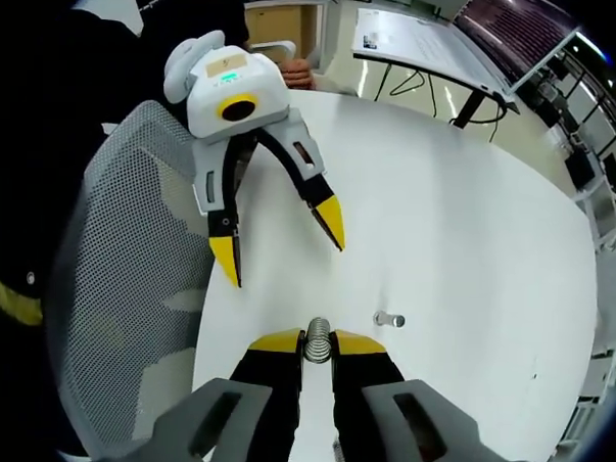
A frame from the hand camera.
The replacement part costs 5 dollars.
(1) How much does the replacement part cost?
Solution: 5 dollars
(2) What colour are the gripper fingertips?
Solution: Yellow
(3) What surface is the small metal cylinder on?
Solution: A white tabletop
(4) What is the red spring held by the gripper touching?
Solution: The spring is silver, not red; the gripper's tips hold it.
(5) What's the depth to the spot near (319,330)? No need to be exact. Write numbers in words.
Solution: Twelve centimetres.
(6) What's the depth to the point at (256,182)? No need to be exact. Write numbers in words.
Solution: Twenty-eight centimetres.
